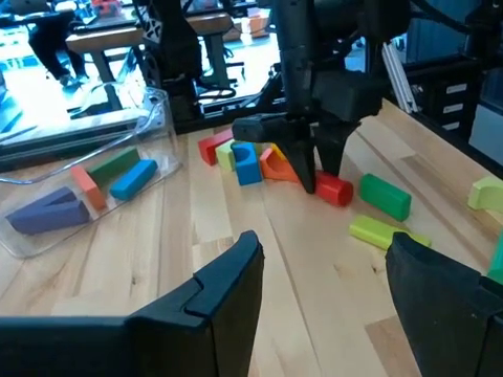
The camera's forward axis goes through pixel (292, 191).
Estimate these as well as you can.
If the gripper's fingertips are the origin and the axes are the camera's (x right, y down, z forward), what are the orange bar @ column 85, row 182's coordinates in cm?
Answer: (-26.7, -3.0, 30.9)
